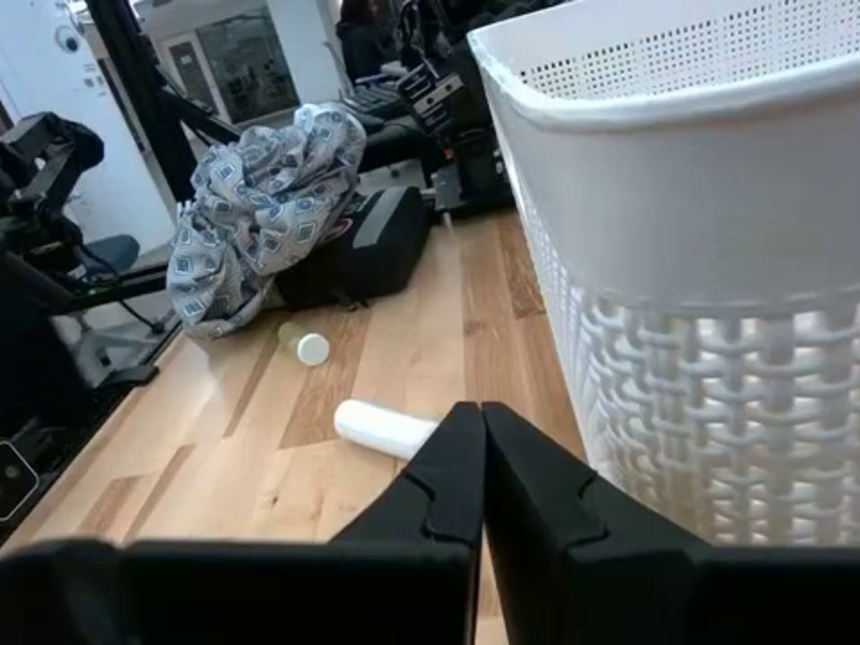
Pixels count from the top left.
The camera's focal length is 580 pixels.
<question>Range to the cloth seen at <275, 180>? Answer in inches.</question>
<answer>21.7 in.</answer>
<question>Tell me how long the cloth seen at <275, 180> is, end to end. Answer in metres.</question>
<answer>0.250 m.</answer>
